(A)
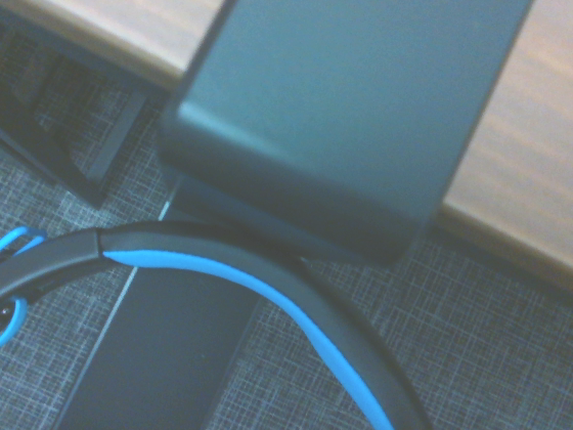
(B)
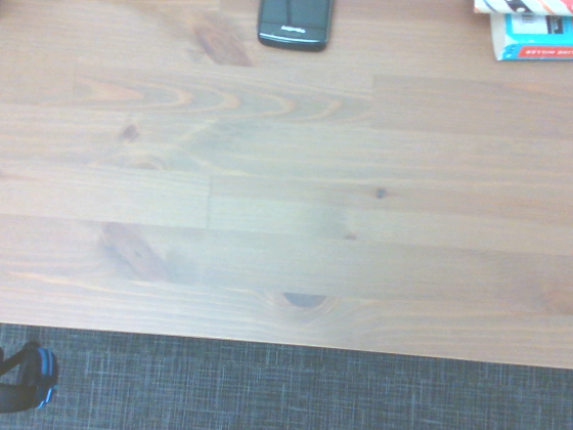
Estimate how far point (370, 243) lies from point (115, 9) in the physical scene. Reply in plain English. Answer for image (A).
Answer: Point (115, 9) and point (370, 243) are 4 cm apart.
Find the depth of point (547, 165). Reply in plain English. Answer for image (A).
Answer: The camera sees point (547, 165) at a depth of 9 cm.
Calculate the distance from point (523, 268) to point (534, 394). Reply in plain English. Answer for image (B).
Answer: The estimated distance from point (534, 394) to point (523, 268) is 97 cm.
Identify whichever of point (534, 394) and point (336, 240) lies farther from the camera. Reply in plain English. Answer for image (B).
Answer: Of the two, point (534, 394) and point (336, 240), the farther is point (534, 394).
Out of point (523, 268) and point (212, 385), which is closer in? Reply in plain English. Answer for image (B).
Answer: Point (523, 268) and point (212, 385) differ in depth, and the closer of them is point (523, 268).
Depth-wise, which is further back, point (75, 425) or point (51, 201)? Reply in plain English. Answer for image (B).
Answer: Between point (75, 425) and point (51, 201), the one lying at greater depth is point (75, 425).
